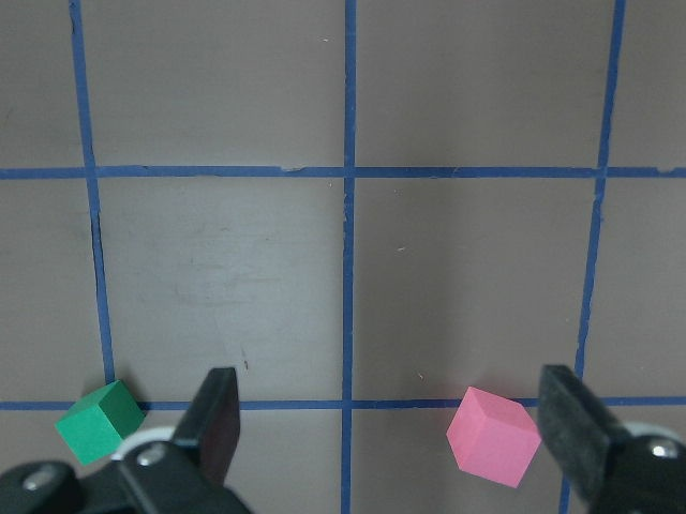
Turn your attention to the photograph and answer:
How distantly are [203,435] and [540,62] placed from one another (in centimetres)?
45.2

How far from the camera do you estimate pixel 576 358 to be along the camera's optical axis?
512 mm

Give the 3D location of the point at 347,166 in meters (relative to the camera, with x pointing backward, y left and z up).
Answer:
(-0.468, 0.004, 0.083)

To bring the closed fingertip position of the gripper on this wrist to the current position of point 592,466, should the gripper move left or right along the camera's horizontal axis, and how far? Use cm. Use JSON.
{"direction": "right", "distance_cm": 4.2}

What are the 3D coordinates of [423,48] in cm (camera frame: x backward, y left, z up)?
(-44.8, -6.5, 18.5)

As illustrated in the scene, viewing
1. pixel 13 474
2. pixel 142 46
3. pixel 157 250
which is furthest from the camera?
pixel 157 250

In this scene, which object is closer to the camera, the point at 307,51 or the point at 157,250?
the point at 307,51

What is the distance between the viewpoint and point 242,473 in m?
0.532

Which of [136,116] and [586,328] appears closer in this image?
[136,116]

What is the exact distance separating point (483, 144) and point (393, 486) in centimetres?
36.8

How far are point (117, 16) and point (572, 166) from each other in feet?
1.422

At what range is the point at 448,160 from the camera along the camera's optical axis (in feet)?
1.539

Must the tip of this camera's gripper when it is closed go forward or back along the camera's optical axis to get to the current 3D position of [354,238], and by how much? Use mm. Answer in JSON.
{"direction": "forward", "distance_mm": 323}

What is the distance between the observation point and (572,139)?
0.468 m

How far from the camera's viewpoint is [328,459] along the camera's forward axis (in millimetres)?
530

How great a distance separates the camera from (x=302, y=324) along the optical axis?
0.499 metres

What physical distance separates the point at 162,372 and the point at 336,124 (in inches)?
11.81

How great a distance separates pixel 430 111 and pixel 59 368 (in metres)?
0.443

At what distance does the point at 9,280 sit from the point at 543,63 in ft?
1.782

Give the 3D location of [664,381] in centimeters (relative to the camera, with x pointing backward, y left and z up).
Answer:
(-52.0, -32.5, -13.2)

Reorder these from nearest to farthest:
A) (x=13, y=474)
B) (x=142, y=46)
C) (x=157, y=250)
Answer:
1. (x=13, y=474)
2. (x=142, y=46)
3. (x=157, y=250)

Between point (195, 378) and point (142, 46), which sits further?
point (195, 378)

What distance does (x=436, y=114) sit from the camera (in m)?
0.460

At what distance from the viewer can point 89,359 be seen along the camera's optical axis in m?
0.501

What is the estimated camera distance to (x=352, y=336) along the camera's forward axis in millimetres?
503

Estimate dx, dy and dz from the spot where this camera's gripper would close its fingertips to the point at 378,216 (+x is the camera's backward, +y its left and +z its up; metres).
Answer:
(-0.320, -0.015, 0.075)

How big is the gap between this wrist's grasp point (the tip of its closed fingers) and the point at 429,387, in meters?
0.376
